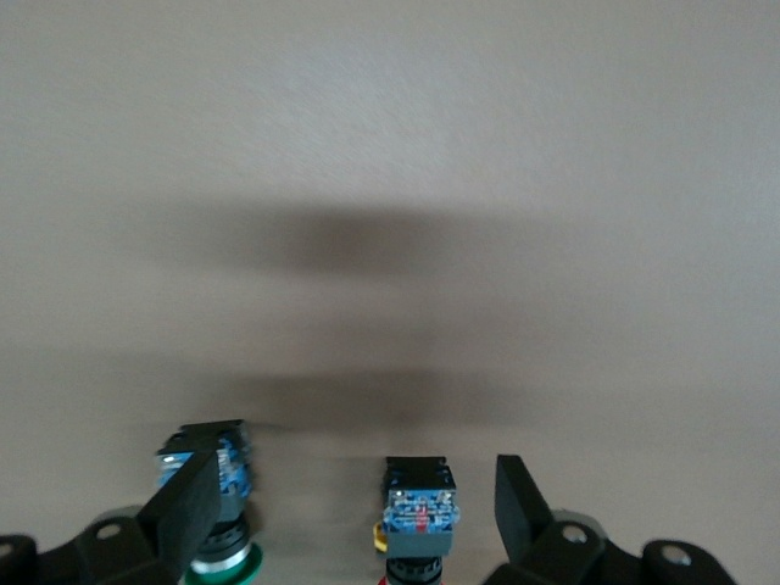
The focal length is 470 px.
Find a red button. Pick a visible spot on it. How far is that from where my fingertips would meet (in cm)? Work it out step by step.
Where the fingertips would meet: at (361, 466), depth ≈ 16.4 cm
Red button: at (418, 518), depth ≈ 22.6 cm
Forward = object depth − fingertip depth = 22.6 − 16.4 = 6.2 cm
Right of the fingertips ≈ 2.3 cm
Down from the fingertips ≈ 4.8 cm
Distance = √(forward² + right² + down²) = √(6.2² + 2.3² + 4.8²) = 8.2 cm
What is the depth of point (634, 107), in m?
0.214
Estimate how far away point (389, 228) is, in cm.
22.2
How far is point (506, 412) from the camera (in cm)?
24.7
